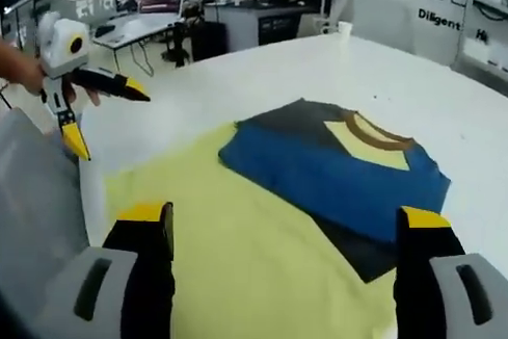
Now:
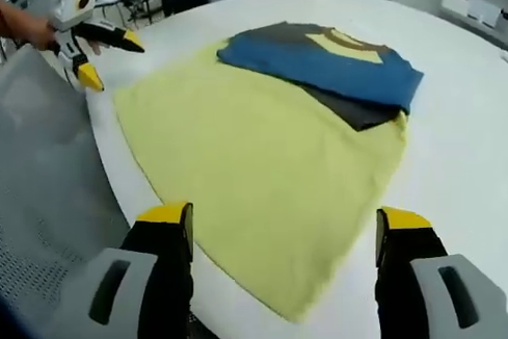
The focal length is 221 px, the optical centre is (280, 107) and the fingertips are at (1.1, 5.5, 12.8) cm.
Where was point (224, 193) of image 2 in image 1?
out of view
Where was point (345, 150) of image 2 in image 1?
[350, 305]
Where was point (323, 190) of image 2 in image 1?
out of view
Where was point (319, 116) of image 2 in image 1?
[326, 260]
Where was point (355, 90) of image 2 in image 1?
[372, 225]
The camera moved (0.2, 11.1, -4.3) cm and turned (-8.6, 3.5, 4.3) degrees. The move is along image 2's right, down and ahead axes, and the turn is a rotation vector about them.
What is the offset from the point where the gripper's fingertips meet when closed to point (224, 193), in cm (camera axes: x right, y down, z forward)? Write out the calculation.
Same point in image 1: out of view, so can't triangulate
Depth by eye ≈ 16.7 cm
Right of the camera ≈ -4.5 cm
Down from the camera ≈ 7.1 cm
From the fingertips = (right, down, depth) - fingertips = (-4.5, 7.1, 16.7) - (1.1, 5.5, 12.8) = (-5.6, 1.6, 3.9) cm
Between the fingers? no
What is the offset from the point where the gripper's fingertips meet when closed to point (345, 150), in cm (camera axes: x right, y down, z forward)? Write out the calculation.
Same point in image 1: (350, 305)
Lens distortion: too large to triangulate
Depth by eye ≈ 20.4 cm
Right of the camera ≈ 6.3 cm
Down from the camera ≈ 4.1 cm
From the fingertips = (right, down, depth) - fingertips = (6.3, 4.1, 20.4) - (1.1, 5.5, 12.8) = (5.2, -1.4, 7.6) cm
Between the fingers? no
